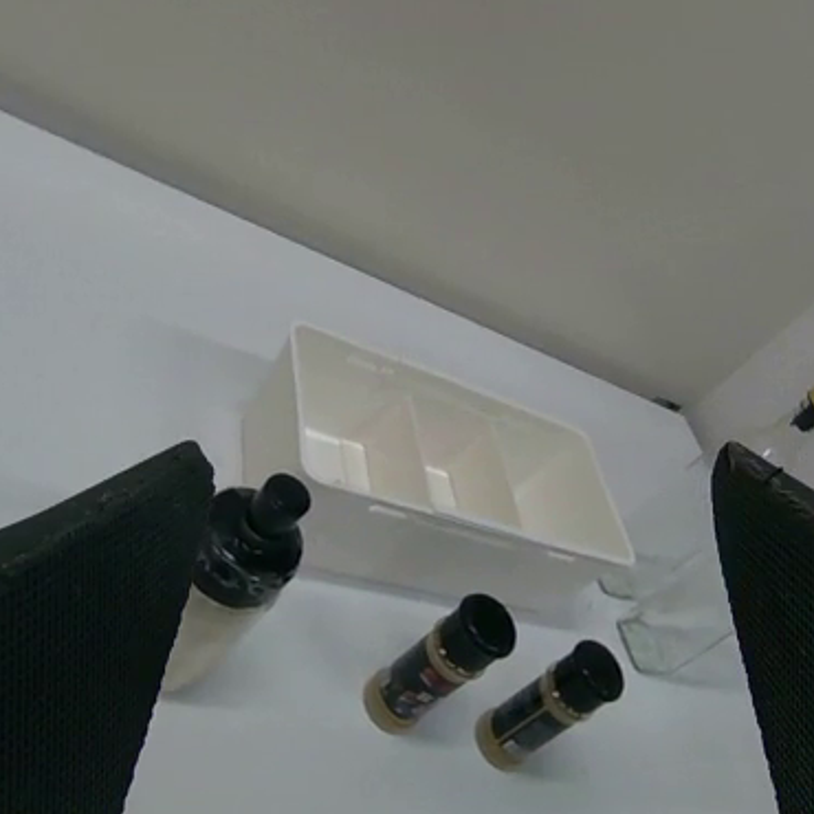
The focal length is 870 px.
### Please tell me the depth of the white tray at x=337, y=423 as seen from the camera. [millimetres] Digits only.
670

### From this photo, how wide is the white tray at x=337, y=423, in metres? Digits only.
0.164

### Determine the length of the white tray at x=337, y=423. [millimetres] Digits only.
303

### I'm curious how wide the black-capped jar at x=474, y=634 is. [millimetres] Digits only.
34

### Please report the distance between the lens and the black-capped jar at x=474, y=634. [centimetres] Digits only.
48.1

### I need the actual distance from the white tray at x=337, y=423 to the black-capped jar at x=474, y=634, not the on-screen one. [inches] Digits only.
9.5

